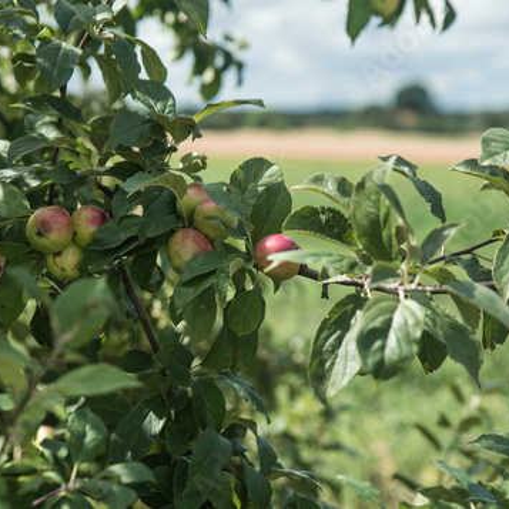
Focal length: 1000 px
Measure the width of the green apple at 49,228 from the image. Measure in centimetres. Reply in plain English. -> The green apple at 49,228: about 5.0 cm.
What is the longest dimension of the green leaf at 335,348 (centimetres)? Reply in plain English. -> That's around 10.0 cm.
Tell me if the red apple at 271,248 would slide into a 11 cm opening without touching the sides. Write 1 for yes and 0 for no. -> 1
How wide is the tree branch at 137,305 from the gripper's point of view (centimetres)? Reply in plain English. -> Somewhere near 1.0 cm.
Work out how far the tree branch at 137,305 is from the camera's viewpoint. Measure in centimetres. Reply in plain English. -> About 117.5 cm from the camera.
